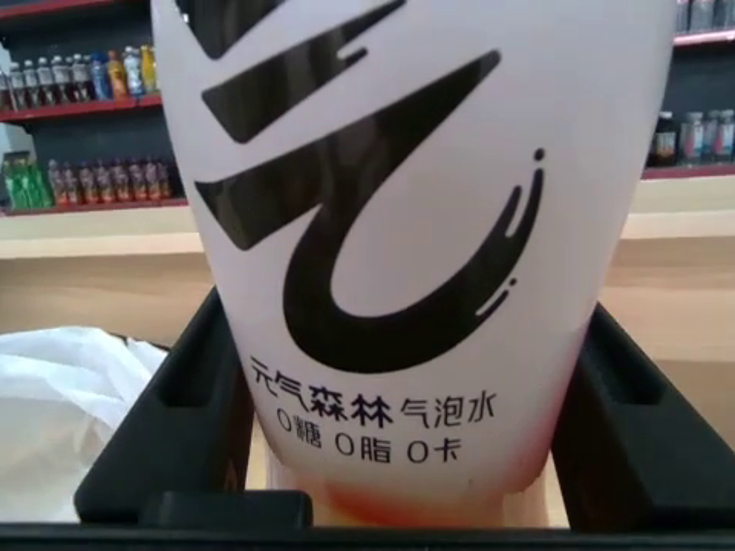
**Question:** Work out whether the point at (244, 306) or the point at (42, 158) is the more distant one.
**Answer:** point at (42, 158)

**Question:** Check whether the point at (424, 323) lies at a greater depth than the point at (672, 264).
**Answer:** Nope

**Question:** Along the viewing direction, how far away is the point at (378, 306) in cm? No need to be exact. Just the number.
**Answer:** 6

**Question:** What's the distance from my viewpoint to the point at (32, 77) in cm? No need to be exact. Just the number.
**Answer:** 194

